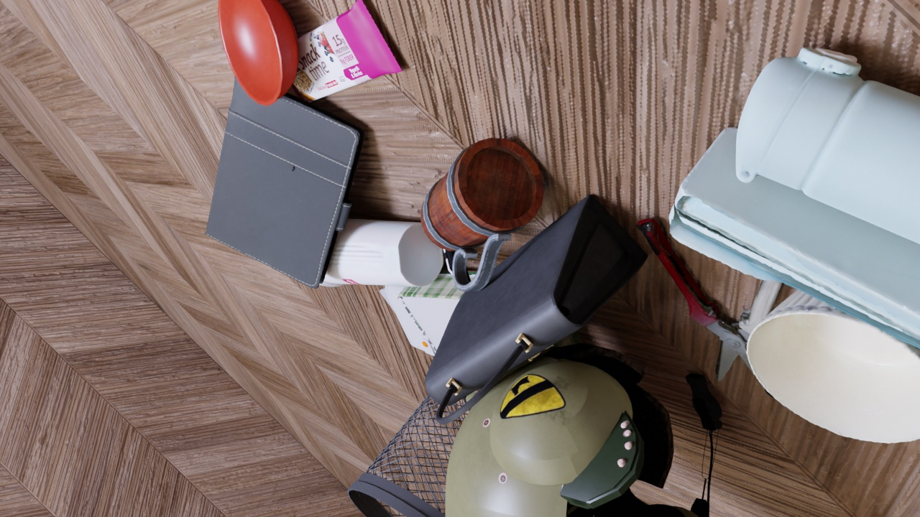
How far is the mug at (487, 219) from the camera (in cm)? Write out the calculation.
Edge pixels: (533, 157), (451, 274)
Real size: about 12.8 cm
Size in pixels = sqrt((533 - 451)^2 + (274 - 157)^2) = 143 px
Focal length: about 660 px
Distance from the camera = focal length * real size / size in pixels = 660 * 12.8 / 143 = 59.1 cm
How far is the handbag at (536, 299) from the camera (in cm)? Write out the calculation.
Edge pixels: (426, 389), (626, 229)
Real size: about 20.7 cm
Size in pixels = sqrt((626 - 426)^2 + (389 - 229)^2) = 256 px
Distance from the camera = focal length * real size / size in pixels = 660 * 20.7 / 256 = 53.4 cm
